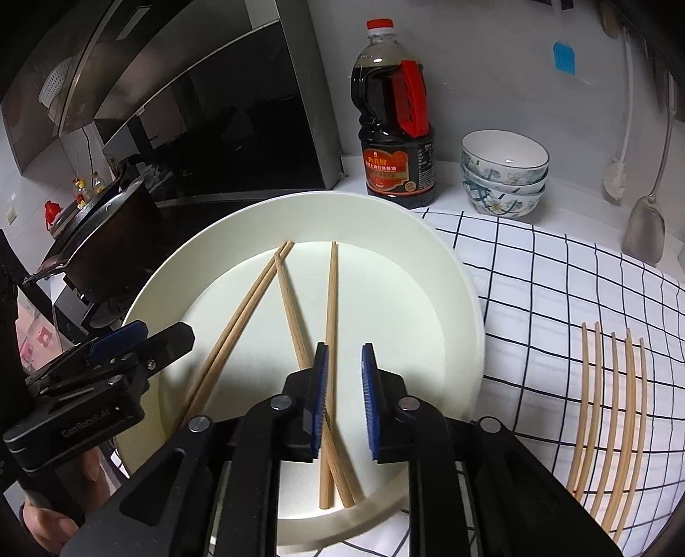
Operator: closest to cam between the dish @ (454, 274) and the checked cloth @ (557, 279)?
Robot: dish
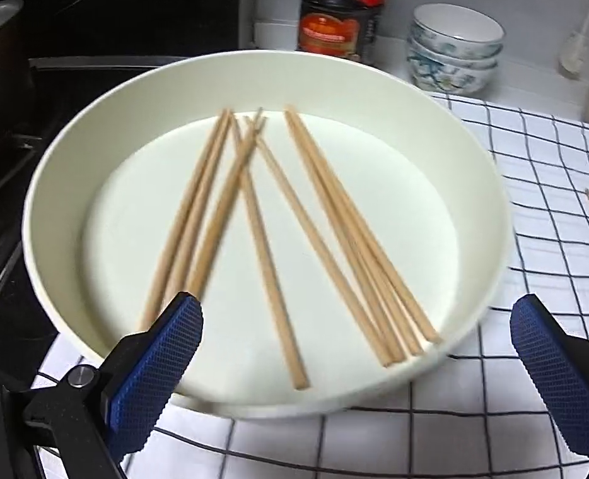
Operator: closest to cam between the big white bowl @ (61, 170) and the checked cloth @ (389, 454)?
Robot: checked cloth
